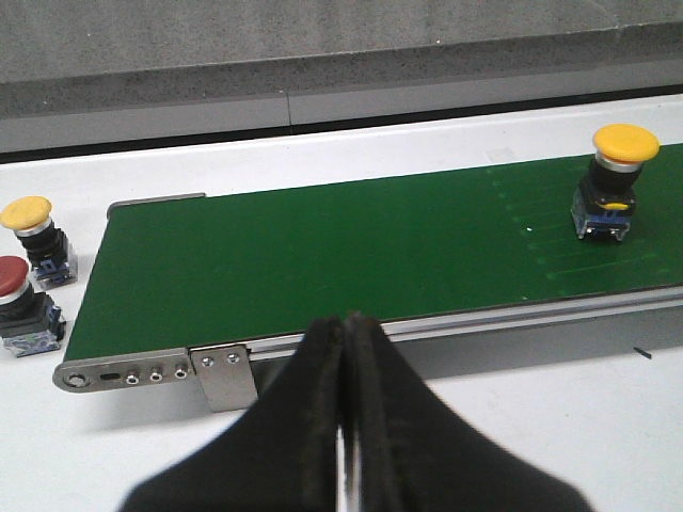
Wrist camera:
**Quick sanity check: the spot at (349, 325) more than 0.05 metres out from the camera?
A. No
B. Yes**
B

**What is the distance between the camera and the spot at (431, 330)?
A. 0.07 metres
B. 0.72 metres
C. 0.15 metres
D. 0.33 metres**
D

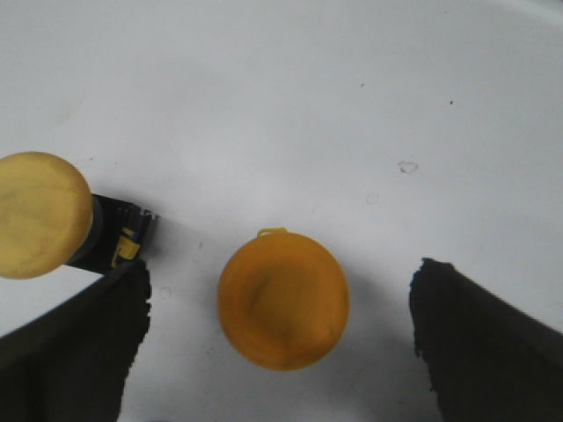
**Quick sanity check: the spot at (491, 91) more than 0.09 metres out from the camera?
A. No
B. Yes**
B

**What is the distance between the camera and the spot at (431, 316)?
A. 0.17 metres
B. 0.27 metres
C. 0.11 metres**
C

